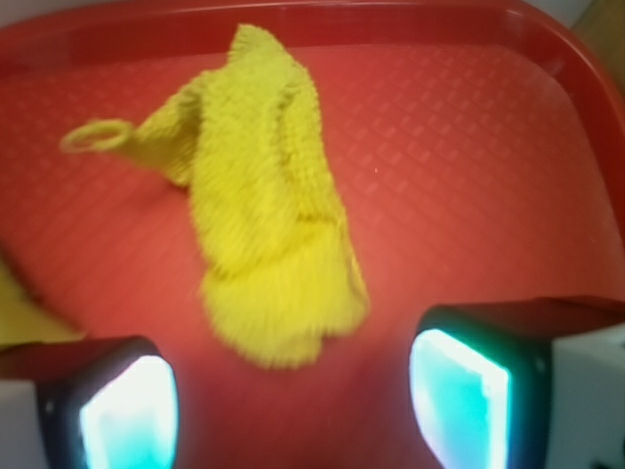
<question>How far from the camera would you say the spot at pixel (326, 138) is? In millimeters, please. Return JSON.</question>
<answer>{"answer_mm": 129}</answer>
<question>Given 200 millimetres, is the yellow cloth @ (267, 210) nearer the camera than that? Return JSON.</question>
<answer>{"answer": true}</answer>
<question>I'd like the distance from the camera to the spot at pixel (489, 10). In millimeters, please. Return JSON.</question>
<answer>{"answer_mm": 139}</answer>
